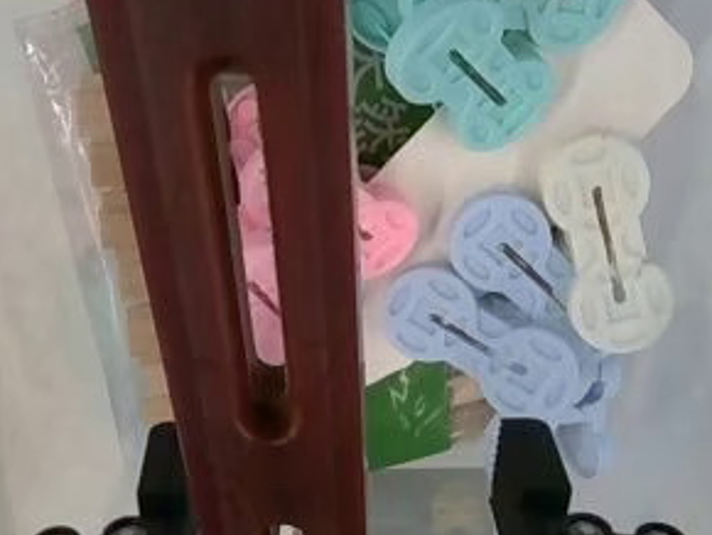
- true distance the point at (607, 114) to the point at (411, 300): 6.4cm
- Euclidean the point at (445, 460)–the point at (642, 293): 8.7cm
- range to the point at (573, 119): 23.6cm
